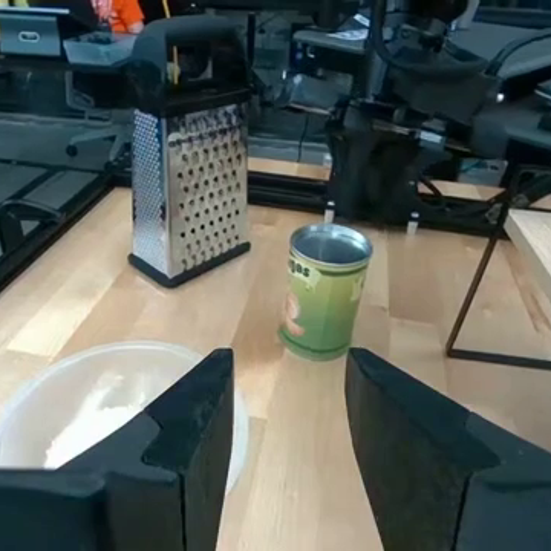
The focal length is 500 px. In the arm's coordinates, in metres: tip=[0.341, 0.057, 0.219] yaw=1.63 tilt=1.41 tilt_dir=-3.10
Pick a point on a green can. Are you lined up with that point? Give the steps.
Green can: pixel (328, 291)
Where the gripper would land if lowered straight down: below the picture
Offset right in the picture ~ 0.065 m
Offset up in the picture ~ 0.253 m
Picture right, in the arm's axes = (cos(yaw), sin(yaw)) = (cos(1.63), sin(1.63)) = (-0.059, 0.998)
Picture up, in the arm's axes = (-sin(yaw), cos(yaw)) = (-0.998, -0.059)
Move = offset right * picture right + offset up * picture up = 0.065 * (-0.059, 0.998) + 0.253 * (-0.998, -0.059) = (-0.256, 0.050) m
Target = tip + move = (0.341, 0.057) + (-0.256, 0.050) = (0.085, 0.107) m
Distance to move = sqrt((-0.256)**2 + 0.050**2) = 0.261 m
Lined up (within 0.02 m)? 0.261 >= 0.02, so no
